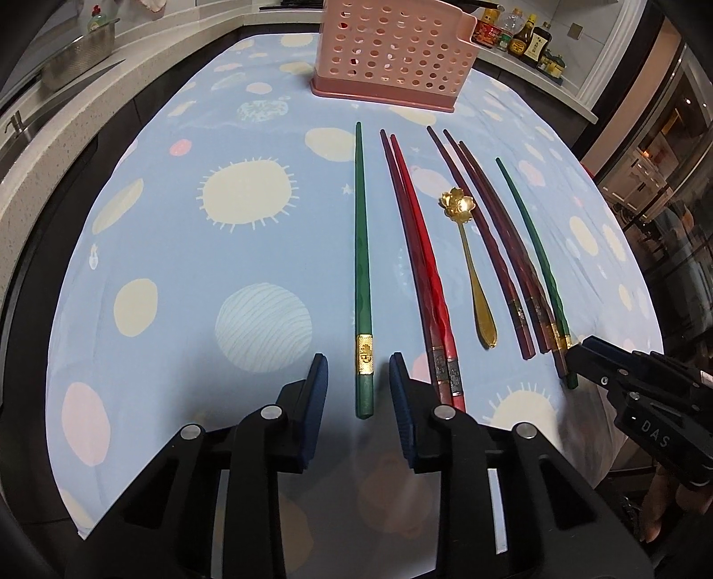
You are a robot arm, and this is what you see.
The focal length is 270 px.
Input: Could you estimate how far pixel (354, 376) is from the camera?
Output: Roughly 126 millimetres
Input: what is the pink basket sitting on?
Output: It's on the table, on top of a light blue patterned tablecloth.
Input: Relative to pixel (423, 430), how far back does the cloth at (187, 276) sit?
Output: Roughly 60 millimetres
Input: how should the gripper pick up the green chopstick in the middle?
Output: Close the jaws gently across its thin shaft near the middle so it doesn't tip or roll.
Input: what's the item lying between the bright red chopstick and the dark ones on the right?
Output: gold spoon with a flower-shaped end
Input: How much is the distance from the cloth at (187, 276) to pixel (506, 232)?
Output: Roughly 225 millimetres
